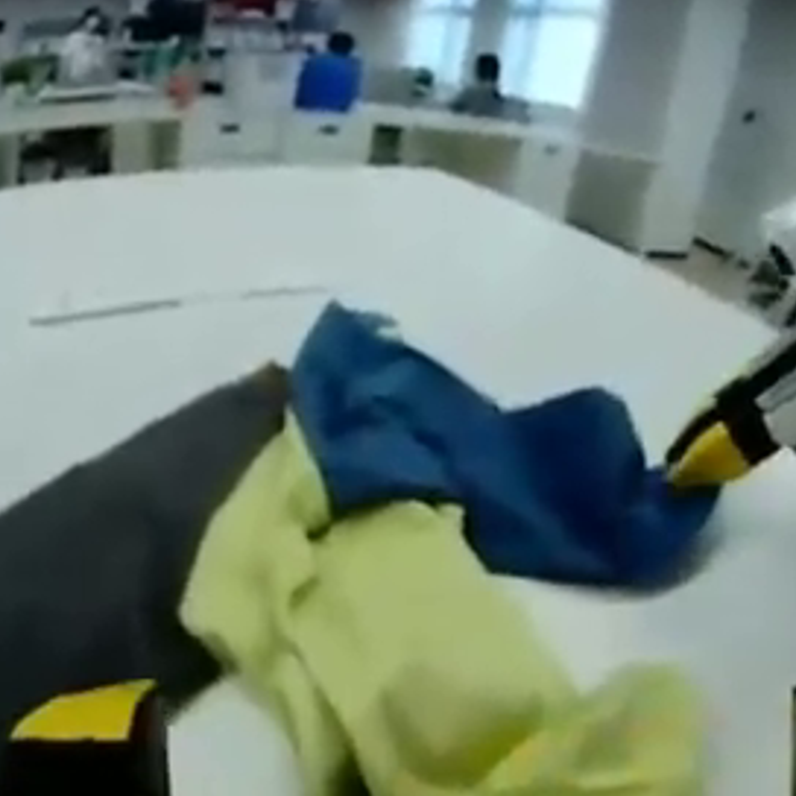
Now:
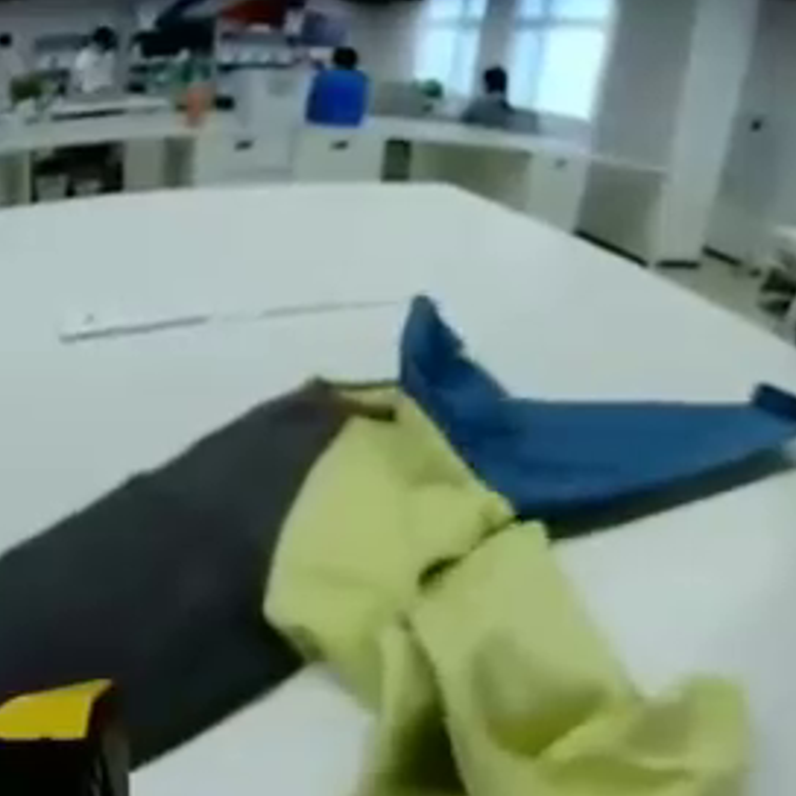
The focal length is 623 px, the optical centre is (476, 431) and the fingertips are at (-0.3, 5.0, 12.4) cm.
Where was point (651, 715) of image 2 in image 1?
[592, 725]
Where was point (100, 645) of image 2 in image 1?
[24, 649]
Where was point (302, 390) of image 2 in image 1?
[255, 376]
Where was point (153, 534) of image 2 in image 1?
[83, 528]
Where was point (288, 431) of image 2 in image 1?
[230, 419]
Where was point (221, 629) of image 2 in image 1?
[140, 634]
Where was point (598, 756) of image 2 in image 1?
[541, 781]
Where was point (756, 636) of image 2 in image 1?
[724, 641]
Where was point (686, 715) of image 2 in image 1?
[629, 719]
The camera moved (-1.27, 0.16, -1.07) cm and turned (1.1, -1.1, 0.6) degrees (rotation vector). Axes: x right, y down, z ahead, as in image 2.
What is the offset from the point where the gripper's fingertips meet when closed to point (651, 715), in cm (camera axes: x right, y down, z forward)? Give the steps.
Match in image 1: (592, 725)
Lens distortion: too large to triangulate
Depth by eye: about 17.1 cm
Right of the camera: about 5.3 cm
Down from the camera: about 8.7 cm
From the fingertips = (right, down, depth) - fingertips = (5.3, 8.7, 17.1) - (-0.3, 5.0, 12.4) = (5.6, 3.7, 4.7) cm
Would the fingertips close on that exact spot? no
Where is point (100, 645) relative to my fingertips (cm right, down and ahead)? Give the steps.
Match in image 1: (24, 649)
Lens distortion: too large to triangulate
Depth by eye: about 19.5 cm
Right of the camera: about -14.3 cm
Down from the camera: about 8.1 cm
From the fingertips = (right, down, depth) - fingertips = (-14.3, 8.1, 19.5) - (-0.3, 5.0, 12.4) = (-14.0, 3.1, 7.1) cm
Would the fingertips close on that exact spot? no
